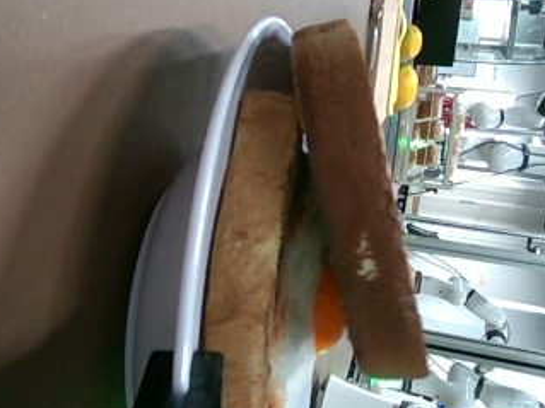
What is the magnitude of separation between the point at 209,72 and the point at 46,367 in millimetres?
130

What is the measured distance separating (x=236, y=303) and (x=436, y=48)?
1779mm

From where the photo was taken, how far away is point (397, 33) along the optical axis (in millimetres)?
1005

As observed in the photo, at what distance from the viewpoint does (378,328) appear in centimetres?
17.2

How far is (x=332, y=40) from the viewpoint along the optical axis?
0.596ft

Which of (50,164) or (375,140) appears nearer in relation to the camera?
(50,164)

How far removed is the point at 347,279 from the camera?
0.562ft

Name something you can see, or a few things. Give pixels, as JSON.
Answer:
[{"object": "egg slice", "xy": [328, 309]}]

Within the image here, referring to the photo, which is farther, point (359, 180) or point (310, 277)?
point (310, 277)

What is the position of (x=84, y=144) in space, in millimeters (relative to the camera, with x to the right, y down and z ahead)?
(-48, -15, 164)

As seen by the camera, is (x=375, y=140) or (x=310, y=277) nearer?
(x=375, y=140)

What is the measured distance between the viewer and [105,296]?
0.618ft

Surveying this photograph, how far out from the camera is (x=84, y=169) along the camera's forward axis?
0.166 meters

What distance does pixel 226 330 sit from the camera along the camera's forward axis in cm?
16.7

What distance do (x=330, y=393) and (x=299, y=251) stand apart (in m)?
0.611

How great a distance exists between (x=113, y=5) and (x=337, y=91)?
0.063 m

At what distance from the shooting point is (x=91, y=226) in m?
0.174

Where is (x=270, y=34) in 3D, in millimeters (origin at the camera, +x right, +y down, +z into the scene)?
(-1, -52, 201)
